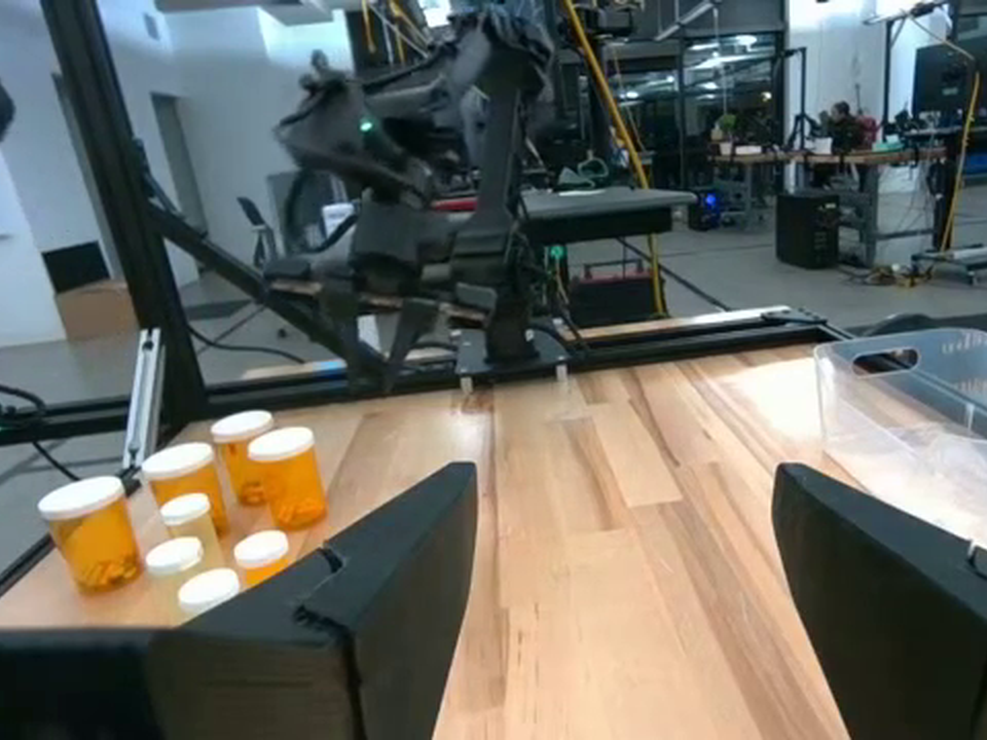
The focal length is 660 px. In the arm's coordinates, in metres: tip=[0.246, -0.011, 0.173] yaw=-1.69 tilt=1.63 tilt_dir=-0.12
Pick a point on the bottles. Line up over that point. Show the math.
Bottles: at (188, 516)
Going straight down, the gripper lands: below the image
Error right in the image ≈ -0.269 m
Error up in the image ≈ 0.271 m
Image right, in the arm's axes = (cos(yaw), sin(yaw)) = (cos(-1.69), sin(-1.69)) = (-0.119, -0.993)
Image up, in the arm's axes = (-sin(yaw), cos(yaw)) = (0.993, -0.119)
Move = error right * image right + error up * image up = -0.269 * (-0.119, -0.993) + 0.271 * (0.993, -0.119) = (0.301, 0.235) m
New position = tip + move = (0.246, -0.011) + (0.301, 0.235) = (0.547, 0.224) m
Distance to move = sqrt(0.301^2 + 0.235^2) = 0.382 m
Already lined up (within 0.02 m)? 0.382 >= 0.02, so no
